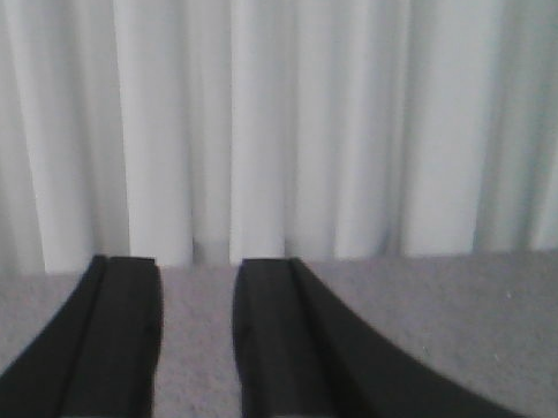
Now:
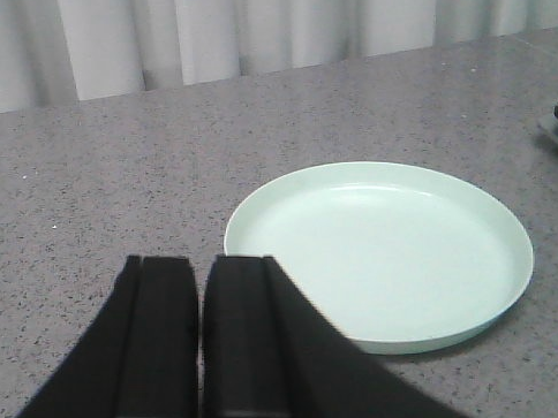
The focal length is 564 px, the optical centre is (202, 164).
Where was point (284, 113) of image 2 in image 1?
hidden
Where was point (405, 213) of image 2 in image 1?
out of view
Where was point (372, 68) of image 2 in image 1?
[412, 273]
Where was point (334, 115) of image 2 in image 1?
hidden
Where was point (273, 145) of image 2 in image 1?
hidden
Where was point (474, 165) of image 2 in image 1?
out of view
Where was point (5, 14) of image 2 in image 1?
[77, 190]
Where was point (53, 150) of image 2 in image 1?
hidden
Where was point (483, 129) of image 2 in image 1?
[516, 381]
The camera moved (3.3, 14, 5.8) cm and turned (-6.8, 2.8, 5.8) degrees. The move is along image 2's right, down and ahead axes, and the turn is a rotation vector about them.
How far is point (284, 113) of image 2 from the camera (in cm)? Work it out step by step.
Same point in image 1: hidden, so can't triangulate
Depth ≈ 58.9 cm
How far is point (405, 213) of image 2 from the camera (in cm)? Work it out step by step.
Same point in image 1: out of view, so can't triangulate
Depth ≈ 40.4 cm
